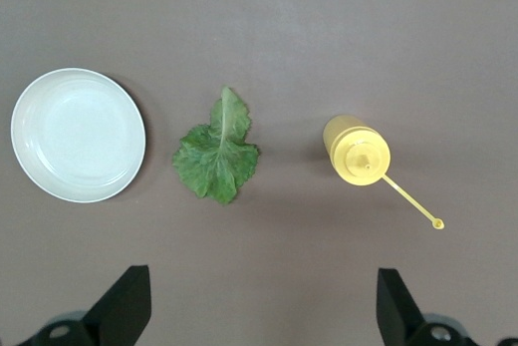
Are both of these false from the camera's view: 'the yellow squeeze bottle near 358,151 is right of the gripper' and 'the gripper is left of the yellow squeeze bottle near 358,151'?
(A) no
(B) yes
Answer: (A)
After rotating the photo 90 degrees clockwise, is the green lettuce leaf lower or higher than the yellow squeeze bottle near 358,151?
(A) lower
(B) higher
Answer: (B)
